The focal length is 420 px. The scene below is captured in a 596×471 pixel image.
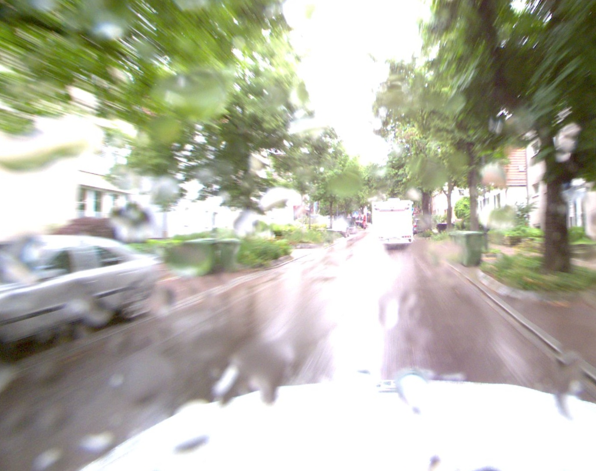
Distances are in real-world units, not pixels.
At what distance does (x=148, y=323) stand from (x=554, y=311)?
640 cm

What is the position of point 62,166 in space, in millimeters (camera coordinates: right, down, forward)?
(-8804, -2692, 18686)

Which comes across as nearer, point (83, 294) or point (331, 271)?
point (83, 294)

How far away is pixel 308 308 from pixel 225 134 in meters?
11.5

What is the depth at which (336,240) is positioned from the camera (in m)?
35.4

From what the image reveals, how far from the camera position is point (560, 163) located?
7.32 metres

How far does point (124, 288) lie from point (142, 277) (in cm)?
60

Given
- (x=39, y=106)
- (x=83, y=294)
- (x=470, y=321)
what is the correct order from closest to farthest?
1. (x=470, y=321)
2. (x=83, y=294)
3. (x=39, y=106)

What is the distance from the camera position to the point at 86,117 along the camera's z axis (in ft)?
29.4

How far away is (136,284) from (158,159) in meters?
8.32

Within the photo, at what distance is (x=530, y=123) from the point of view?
22.3 feet

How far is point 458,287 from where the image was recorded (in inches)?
344

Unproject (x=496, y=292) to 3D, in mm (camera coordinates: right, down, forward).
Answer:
(3926, 1113, 7721)

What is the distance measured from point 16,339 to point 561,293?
7796 millimetres

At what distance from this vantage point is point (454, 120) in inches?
398

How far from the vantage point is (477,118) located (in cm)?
922

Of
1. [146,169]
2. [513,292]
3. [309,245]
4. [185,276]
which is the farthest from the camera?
[309,245]

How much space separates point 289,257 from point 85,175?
30.1 ft

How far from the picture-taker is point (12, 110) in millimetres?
8277

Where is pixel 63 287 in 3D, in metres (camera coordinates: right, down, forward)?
(-2.88, 0.65, 6.20)

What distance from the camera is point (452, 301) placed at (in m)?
7.55

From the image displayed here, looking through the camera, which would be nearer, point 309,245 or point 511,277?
point 511,277

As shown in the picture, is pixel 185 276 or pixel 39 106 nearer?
pixel 39 106
